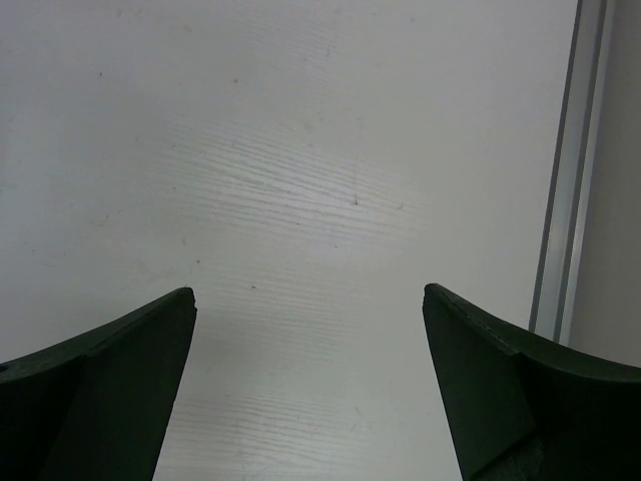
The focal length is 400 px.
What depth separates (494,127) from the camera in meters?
0.338

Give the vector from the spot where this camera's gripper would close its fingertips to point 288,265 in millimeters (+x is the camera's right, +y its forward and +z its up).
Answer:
(-19, 138, 4)

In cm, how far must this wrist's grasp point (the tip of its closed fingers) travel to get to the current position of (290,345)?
14.8

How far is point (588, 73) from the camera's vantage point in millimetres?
379

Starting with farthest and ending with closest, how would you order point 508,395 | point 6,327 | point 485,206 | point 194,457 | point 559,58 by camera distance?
1. point 559,58
2. point 485,206
3. point 194,457
4. point 6,327
5. point 508,395

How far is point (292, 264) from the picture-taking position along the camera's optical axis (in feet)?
0.946

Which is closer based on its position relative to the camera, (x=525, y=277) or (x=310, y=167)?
(x=310, y=167)

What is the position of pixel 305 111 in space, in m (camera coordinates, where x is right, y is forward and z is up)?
(-0.012, 0.294, 0.098)

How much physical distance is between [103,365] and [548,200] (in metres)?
0.372

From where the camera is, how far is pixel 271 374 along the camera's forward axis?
282mm

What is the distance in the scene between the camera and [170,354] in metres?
0.124

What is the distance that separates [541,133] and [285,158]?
23.4cm

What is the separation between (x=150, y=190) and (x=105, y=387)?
200 mm

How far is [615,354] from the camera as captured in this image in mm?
346

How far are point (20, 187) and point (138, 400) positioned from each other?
0.213 m

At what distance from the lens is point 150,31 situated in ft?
0.874

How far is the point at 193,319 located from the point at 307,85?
0.210 meters

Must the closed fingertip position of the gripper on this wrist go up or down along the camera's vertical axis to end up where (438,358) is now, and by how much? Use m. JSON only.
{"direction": "down", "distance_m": 0.019}

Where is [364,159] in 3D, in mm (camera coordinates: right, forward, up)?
(32, 305, 64)

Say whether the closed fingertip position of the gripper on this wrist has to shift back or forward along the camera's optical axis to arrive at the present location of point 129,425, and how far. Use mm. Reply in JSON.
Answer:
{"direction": "back", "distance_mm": 51}

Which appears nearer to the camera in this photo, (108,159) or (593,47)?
(108,159)

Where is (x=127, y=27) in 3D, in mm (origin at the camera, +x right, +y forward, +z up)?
(-131, 263, 145)

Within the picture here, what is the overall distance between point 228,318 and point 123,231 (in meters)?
0.090

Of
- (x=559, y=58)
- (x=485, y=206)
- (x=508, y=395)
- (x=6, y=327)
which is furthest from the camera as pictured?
(x=559, y=58)

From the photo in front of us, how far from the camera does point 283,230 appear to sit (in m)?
0.287

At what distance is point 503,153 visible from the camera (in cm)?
34.0

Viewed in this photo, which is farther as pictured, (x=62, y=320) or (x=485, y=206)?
(x=485, y=206)
